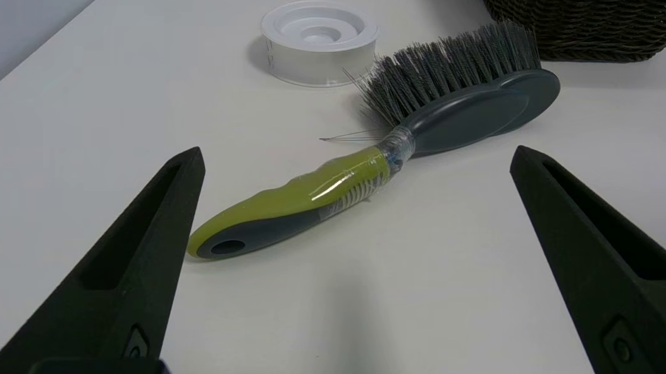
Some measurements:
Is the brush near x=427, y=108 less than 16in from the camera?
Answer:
Yes
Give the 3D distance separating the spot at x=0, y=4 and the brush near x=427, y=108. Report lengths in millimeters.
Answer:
369mm
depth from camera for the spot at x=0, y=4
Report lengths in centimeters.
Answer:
34.1cm
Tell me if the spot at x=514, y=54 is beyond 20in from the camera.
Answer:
No
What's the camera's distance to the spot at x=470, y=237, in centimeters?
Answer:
22.9cm
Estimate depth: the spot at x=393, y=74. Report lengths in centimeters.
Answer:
28.7cm
